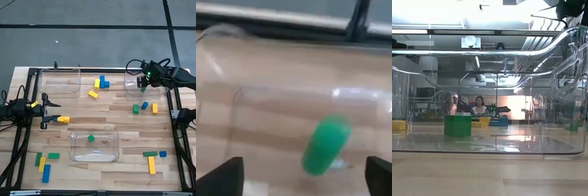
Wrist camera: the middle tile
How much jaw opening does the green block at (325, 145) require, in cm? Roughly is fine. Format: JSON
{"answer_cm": 4}
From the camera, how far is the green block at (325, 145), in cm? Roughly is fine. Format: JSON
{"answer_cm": 27}
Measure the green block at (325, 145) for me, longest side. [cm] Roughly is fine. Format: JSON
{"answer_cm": 8}
